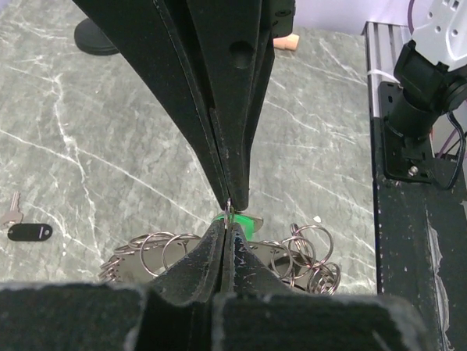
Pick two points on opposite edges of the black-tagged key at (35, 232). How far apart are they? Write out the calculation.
True size ≈ 4.9 cm
Edges: (8, 232), (51, 232)
Size in pixels = 51 - 8 = 43 px
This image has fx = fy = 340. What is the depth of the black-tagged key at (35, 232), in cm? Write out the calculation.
Distance from the camera = focal length × true size / size in pixels = 340 × 4.9 / 43 = 38.7 cm
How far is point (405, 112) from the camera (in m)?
0.47
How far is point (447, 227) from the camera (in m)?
0.42
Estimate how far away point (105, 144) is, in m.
0.48
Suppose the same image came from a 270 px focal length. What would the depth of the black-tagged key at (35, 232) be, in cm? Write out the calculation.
Distance from the camera = focal length × true size / size in pixels = 270 × 4.9 / 43 = 30.8 cm
